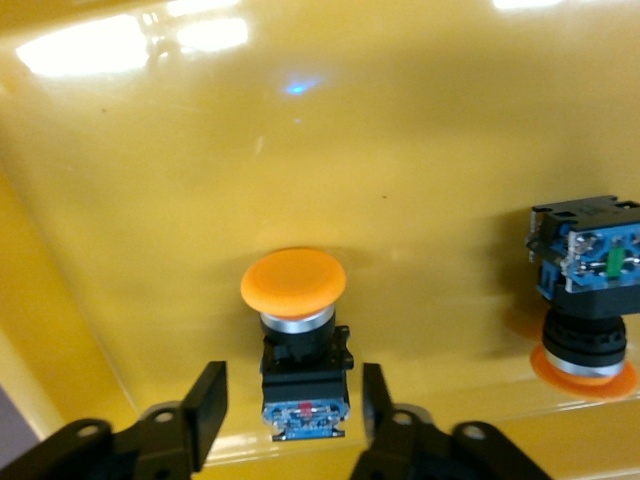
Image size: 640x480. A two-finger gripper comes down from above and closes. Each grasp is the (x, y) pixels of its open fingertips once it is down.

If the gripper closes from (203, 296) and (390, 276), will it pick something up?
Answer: Yes

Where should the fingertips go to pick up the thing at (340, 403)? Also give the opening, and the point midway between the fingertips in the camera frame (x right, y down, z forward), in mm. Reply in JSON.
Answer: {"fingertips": [[239, 342], [374, 330]], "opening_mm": 61, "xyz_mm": [-7, 42, 173]}

